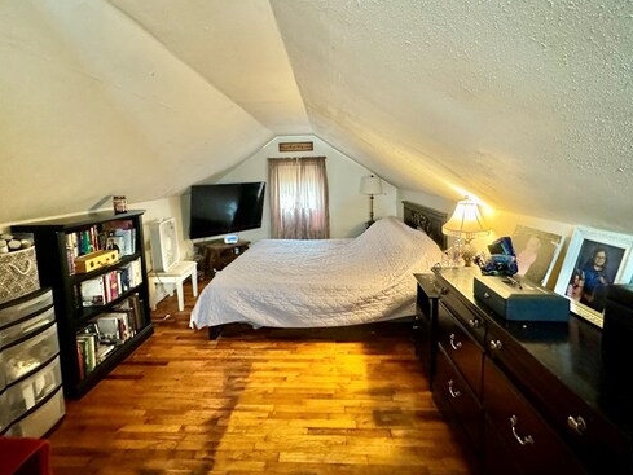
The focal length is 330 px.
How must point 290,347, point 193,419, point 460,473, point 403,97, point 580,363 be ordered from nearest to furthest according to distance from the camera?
point 580,363
point 403,97
point 460,473
point 193,419
point 290,347

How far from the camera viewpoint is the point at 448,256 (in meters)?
2.75

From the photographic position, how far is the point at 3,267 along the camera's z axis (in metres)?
1.83

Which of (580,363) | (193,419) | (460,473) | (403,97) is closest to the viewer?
(580,363)

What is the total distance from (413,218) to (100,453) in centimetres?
398

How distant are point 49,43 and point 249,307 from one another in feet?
7.77

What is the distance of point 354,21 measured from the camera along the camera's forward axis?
1006 millimetres

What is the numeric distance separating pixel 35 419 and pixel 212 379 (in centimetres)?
106

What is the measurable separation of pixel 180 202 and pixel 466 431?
14.2 feet

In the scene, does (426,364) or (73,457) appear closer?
(73,457)

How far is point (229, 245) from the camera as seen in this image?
16.7 ft

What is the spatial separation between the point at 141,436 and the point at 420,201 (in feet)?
12.1

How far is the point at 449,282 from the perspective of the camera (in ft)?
6.85

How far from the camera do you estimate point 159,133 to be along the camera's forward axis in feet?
8.34

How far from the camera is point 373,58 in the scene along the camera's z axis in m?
1.19

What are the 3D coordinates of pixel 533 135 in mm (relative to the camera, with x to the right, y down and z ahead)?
(716, -342, 1106)

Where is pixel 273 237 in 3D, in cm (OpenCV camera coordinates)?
(-75, -2, 579)

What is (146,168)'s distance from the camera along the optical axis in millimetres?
2947

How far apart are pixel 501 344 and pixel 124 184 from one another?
3053 millimetres

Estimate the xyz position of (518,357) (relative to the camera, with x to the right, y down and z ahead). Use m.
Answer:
(0.77, 0.46, 1.35)

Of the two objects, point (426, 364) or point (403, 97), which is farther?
point (426, 364)

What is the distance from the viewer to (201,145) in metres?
3.30
